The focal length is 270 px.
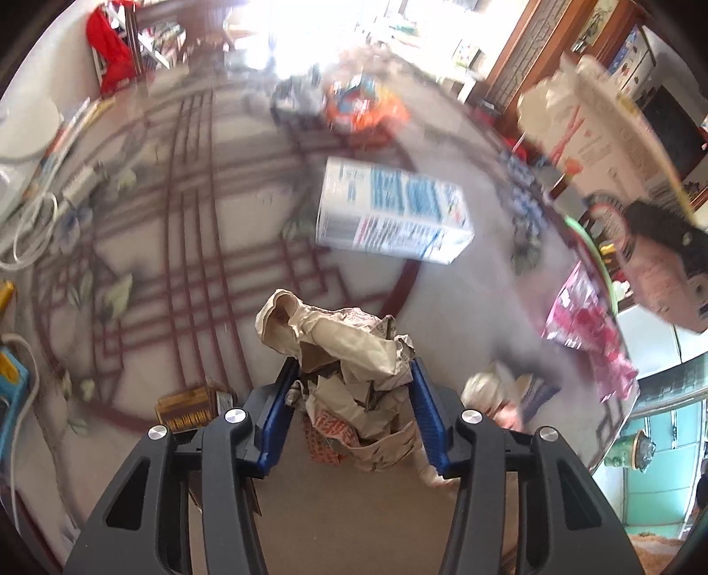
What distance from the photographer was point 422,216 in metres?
0.173

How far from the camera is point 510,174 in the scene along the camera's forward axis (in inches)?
11.76

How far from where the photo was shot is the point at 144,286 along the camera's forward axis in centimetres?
15.2

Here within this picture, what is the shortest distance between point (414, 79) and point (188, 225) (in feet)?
1.558

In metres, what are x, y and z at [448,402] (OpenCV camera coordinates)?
(0.032, 0.036, 0.085)

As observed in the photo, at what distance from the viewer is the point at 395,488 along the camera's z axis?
137 mm

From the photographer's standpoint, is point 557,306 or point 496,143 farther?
point 496,143

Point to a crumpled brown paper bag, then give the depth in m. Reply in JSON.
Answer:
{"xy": [341, 350], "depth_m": 0.092}

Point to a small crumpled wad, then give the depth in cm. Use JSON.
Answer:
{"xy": [487, 389], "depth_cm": 12.3}

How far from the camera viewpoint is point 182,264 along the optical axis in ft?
0.542

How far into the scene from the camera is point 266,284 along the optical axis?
0.173m

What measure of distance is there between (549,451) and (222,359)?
0.166m

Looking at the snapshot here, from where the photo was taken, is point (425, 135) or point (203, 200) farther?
point (425, 135)

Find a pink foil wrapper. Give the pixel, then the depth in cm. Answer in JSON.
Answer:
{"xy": [584, 327], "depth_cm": 19.3}

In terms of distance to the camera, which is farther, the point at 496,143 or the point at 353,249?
the point at 496,143

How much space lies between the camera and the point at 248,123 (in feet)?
0.780

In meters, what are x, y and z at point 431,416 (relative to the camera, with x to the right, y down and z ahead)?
(0.025, 0.038, 0.079)

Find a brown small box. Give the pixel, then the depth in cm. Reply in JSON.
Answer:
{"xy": [186, 407], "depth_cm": 11.5}

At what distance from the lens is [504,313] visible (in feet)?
0.666

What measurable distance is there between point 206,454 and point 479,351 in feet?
0.604

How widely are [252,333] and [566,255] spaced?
0.351 m

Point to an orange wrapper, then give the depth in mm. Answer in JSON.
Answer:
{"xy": [363, 102], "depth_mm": 208}
